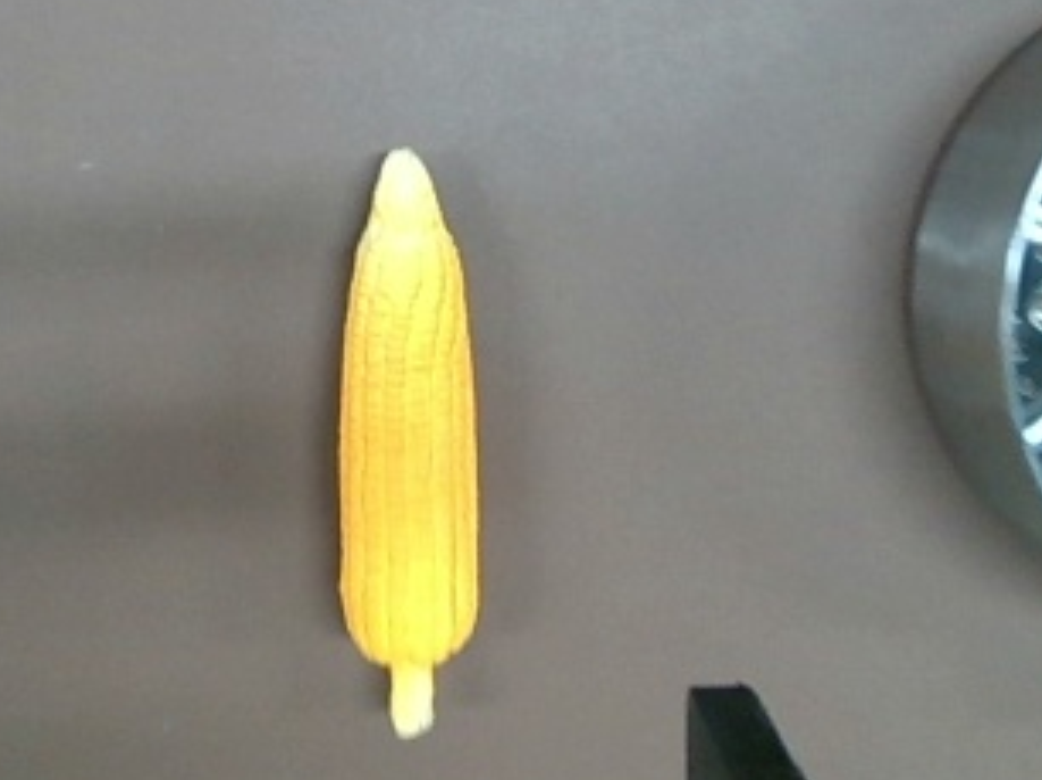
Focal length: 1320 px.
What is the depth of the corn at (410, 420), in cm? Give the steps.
True span ~ 21.1 cm
Opposite edges: (410, 151), (410, 737)
Span in pixels = 737 - 151 = 586 px
Distance = focal length * true span / span in pixels = 1320 * 21.1 / 586 = 47.5 cm
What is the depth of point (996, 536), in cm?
49.1
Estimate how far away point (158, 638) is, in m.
0.49
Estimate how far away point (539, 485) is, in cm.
49.0
